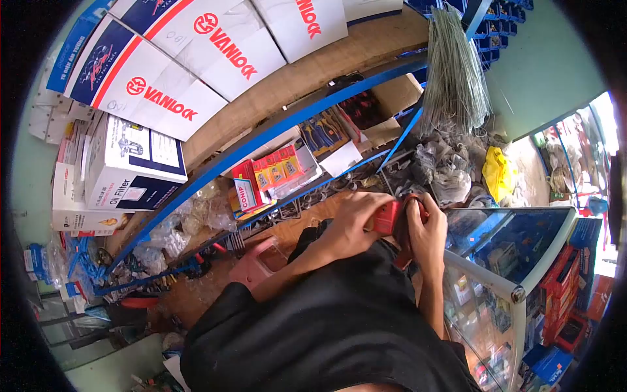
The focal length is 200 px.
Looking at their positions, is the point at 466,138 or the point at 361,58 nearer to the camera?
the point at 361,58

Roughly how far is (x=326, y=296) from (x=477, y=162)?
152.6 centimetres

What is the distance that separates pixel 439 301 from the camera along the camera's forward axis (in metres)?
0.29

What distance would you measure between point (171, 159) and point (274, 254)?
4.522ft

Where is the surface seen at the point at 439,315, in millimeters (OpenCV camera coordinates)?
(244, 231, 295)

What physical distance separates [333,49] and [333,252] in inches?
12.64

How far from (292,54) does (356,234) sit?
29.3 cm

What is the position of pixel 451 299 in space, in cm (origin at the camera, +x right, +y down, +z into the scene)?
(78.7, 58.4, 87.4)

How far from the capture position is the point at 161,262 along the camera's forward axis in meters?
0.83

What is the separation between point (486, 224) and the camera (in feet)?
2.17

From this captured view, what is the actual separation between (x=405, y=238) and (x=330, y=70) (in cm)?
27.8

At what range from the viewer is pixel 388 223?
1.031ft

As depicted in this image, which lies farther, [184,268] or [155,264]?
[184,268]

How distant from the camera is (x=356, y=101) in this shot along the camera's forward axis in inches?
25.85

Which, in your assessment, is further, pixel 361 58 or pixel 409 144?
pixel 409 144

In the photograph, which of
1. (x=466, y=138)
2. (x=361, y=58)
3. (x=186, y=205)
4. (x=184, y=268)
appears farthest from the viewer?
(x=184, y=268)

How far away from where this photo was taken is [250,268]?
3.655 ft

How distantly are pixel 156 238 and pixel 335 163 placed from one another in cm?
95.5

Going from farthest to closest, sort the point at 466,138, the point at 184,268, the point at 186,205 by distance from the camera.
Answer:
the point at 184,268 → the point at 466,138 → the point at 186,205

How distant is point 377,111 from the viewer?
0.66 meters

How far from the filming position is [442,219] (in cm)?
28.7

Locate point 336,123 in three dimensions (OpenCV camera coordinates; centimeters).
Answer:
(7.4, -29.4, 72.9)

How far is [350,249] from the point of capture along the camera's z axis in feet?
1.09
